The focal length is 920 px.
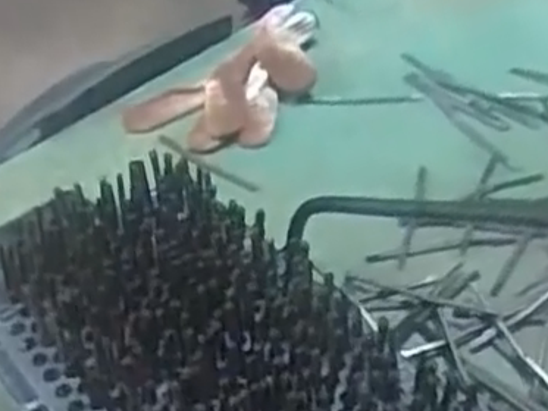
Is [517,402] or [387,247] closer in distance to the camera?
[517,402]

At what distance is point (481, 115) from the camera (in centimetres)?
68.3

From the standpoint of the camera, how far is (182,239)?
43.4 cm

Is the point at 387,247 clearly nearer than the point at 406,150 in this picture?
Yes

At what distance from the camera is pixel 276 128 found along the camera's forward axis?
67.9cm

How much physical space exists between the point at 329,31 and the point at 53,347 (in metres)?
0.441

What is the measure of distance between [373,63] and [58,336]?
391mm

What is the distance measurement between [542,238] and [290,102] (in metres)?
0.221

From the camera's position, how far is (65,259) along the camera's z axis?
0.443 meters

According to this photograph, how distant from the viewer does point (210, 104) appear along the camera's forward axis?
0.713m

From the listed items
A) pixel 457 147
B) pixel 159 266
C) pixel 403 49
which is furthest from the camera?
pixel 403 49

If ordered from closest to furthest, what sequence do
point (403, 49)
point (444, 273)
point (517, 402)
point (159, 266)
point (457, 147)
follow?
point (159, 266) < point (517, 402) < point (444, 273) < point (457, 147) < point (403, 49)

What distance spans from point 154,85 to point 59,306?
329 mm

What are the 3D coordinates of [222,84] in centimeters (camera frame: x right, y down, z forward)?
(-4.0, -9.5, 72.0)

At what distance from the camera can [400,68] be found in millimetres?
727

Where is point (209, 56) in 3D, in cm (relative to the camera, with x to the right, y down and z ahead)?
(-5.3, -12.1, 74.9)

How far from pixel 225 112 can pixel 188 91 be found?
1.44 inches

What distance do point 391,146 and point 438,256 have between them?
0.117 metres

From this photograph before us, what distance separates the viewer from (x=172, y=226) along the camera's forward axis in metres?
0.444

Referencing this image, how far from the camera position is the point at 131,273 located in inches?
16.61

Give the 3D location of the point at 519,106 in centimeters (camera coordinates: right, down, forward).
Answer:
(18.3, -7.4, 68.8)

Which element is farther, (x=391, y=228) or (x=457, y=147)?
(x=457, y=147)

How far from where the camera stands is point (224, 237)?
43.7 cm
